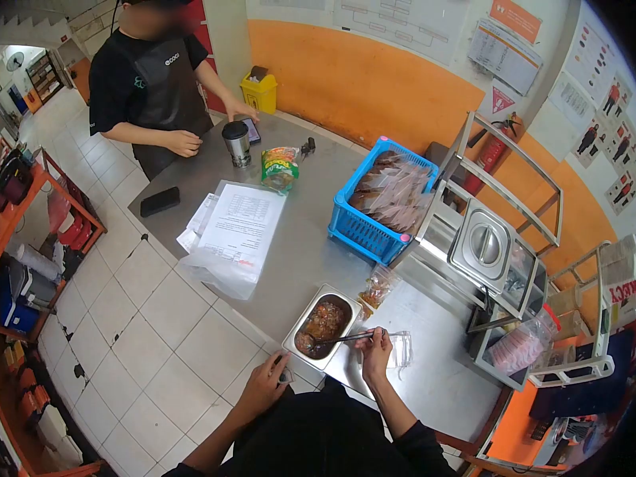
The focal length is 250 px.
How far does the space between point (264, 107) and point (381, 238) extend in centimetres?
192.1

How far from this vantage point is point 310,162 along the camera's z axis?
84.6cm

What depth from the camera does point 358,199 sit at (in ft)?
1.964

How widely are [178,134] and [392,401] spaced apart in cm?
95.7

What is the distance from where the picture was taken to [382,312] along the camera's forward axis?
0.639m

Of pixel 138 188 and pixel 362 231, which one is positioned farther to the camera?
pixel 138 188

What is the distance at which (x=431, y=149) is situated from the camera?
1551 millimetres

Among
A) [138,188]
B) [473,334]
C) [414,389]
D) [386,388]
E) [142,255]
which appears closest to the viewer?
[386,388]

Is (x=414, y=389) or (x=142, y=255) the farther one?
(x=142, y=255)

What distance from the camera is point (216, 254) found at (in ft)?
2.156

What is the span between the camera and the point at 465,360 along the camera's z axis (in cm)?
58.1

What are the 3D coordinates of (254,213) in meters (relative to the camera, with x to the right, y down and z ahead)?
(-0.197, -0.078, 0.736)

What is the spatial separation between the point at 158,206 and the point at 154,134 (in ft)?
0.847

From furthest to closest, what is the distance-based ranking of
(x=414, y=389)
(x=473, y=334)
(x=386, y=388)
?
(x=473, y=334) > (x=414, y=389) > (x=386, y=388)

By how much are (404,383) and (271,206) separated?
0.655 m

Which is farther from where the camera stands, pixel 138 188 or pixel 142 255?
pixel 138 188

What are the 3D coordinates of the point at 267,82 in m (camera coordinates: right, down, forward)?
(-0.411, -1.370, 1.794)

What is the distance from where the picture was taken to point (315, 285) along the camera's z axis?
66.1cm

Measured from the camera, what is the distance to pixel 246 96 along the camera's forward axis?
1.985m

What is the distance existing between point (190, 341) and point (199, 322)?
13.5cm

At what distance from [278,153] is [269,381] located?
2.180 feet

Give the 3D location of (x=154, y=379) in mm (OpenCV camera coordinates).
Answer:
(-946, 853, 1029)

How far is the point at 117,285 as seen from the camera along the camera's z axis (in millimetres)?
1287
